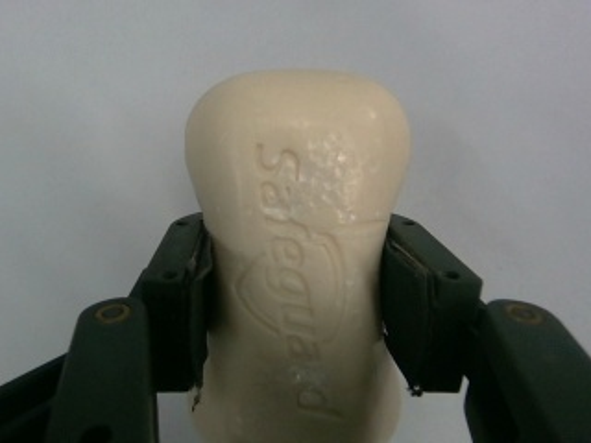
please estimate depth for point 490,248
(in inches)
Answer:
6.2
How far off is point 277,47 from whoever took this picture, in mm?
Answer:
158
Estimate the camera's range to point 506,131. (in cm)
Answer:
16.1
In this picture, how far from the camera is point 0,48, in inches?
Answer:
5.9
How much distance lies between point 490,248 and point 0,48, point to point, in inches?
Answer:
8.2
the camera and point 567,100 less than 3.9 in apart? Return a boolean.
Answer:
False
